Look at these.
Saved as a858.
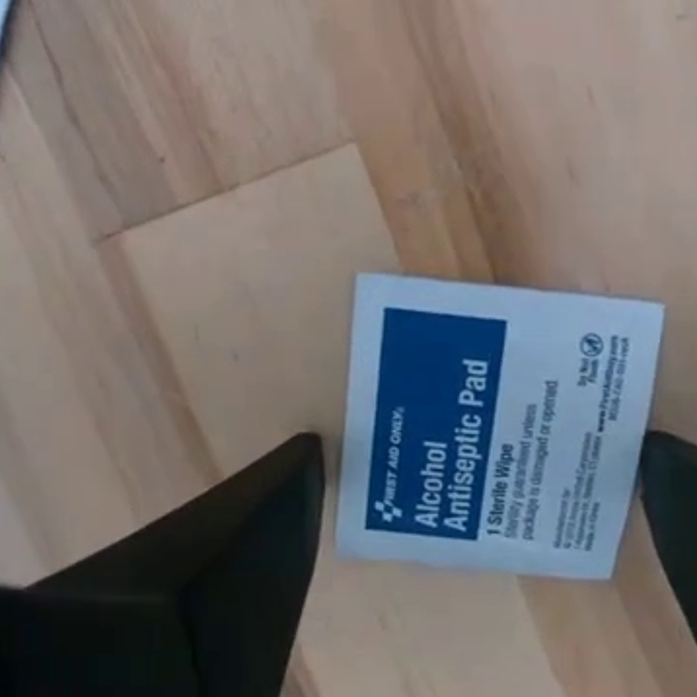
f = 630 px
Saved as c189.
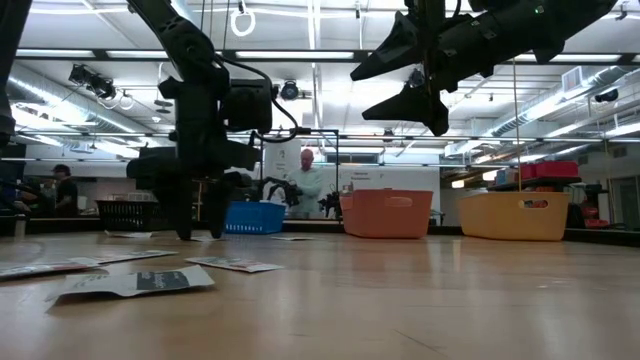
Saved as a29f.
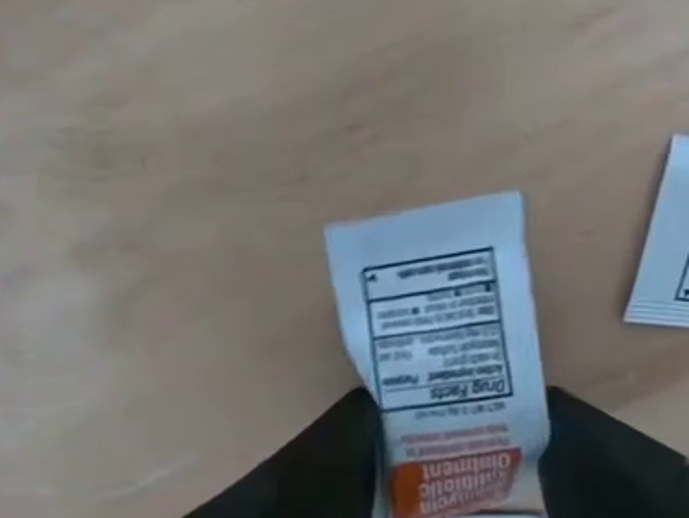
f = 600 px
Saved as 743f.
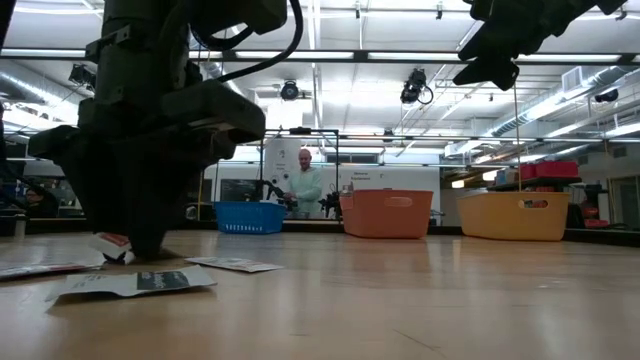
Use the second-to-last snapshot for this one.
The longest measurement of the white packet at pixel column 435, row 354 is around 5.3 centimetres.
